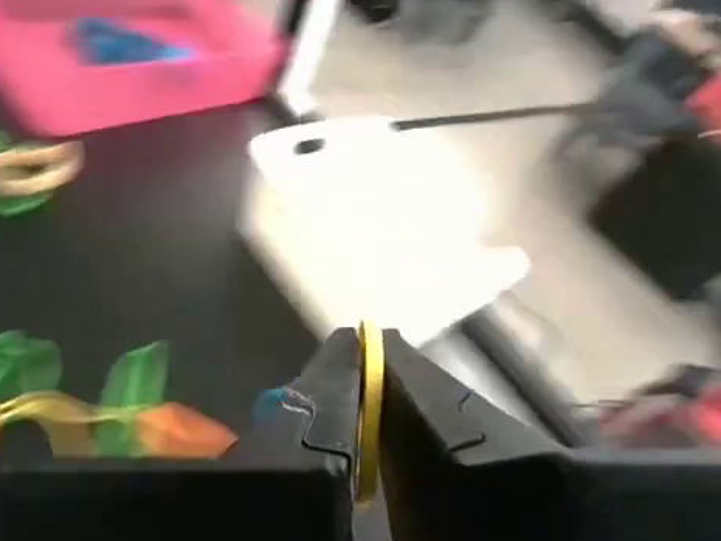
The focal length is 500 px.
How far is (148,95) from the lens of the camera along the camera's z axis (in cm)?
43.5

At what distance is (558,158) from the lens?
2.960 metres

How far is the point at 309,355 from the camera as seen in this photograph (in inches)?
14.64

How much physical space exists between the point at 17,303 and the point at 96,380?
0.243 feet

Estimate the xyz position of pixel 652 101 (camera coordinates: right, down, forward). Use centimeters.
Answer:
(148.1, -86.2, 266.3)

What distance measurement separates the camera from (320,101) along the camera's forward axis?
2282mm

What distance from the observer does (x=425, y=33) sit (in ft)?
10.822

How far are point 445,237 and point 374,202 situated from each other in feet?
0.255

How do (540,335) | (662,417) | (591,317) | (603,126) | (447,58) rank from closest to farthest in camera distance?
(662,417)
(540,335)
(591,317)
(603,126)
(447,58)

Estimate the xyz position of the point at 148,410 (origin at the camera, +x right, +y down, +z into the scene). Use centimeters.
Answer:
(-12.8, 8.4, 29.5)

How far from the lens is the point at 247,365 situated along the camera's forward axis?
13.60 inches

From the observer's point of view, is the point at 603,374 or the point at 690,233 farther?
the point at 690,233

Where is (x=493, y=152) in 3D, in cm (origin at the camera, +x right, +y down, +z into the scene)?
(68.8, -61.3, 267.5)

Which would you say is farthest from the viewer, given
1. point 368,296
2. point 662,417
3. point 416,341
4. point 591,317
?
point 591,317

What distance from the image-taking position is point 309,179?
1.484 ft

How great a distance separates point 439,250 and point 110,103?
30.6cm

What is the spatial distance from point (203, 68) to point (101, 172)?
139 mm

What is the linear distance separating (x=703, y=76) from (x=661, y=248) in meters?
0.875

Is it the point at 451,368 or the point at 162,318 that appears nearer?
the point at 162,318

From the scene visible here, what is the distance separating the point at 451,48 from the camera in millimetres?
3398

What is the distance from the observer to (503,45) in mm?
3860

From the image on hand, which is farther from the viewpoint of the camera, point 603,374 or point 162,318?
point 603,374
